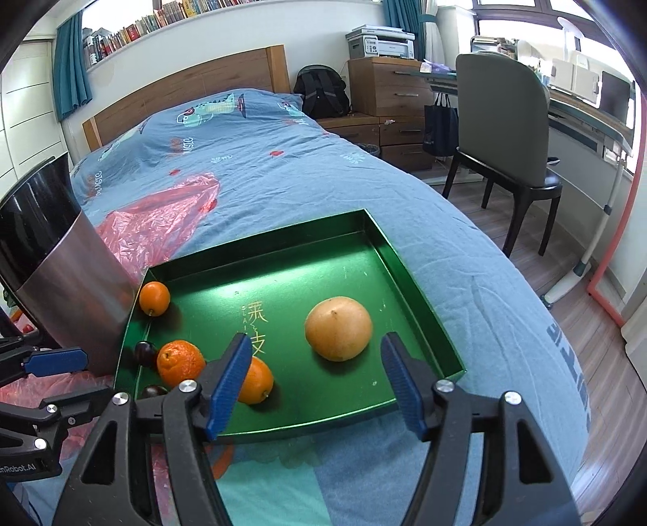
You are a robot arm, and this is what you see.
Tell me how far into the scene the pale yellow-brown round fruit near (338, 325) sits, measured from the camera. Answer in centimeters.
It's about 17.7 centimeters away.
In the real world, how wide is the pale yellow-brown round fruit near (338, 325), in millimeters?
About 50 millimeters, judging by the image.
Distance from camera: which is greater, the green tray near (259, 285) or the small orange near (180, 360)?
I think the green tray.
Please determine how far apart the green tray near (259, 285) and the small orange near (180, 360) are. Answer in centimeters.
My estimate is 12.2 centimeters.
